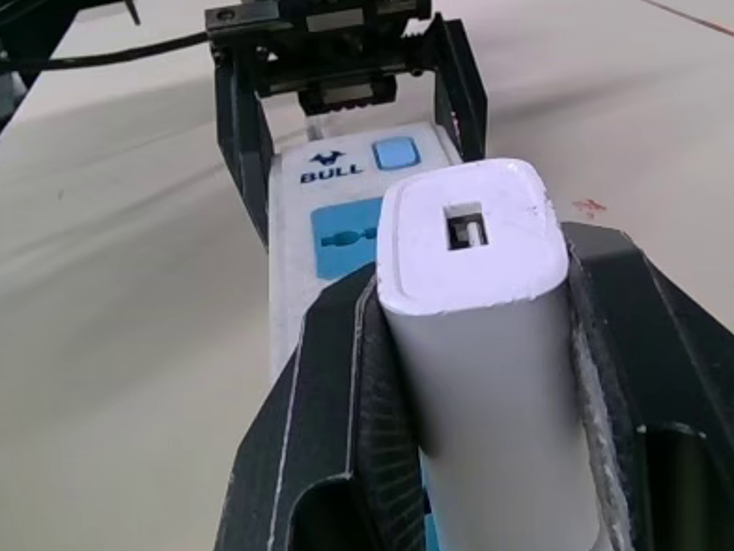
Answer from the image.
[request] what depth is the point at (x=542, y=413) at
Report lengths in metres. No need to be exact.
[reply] Approximately 0.09 m
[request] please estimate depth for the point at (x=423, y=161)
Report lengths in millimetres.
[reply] Approximately 201 mm
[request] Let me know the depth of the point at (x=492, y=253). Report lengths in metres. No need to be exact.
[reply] Approximately 0.08 m
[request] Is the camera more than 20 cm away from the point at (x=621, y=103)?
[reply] Yep
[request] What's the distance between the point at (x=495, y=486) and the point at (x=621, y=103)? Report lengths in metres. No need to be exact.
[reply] Approximately 0.23 m
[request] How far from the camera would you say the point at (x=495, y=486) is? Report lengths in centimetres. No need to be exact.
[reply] Approximately 9 cm
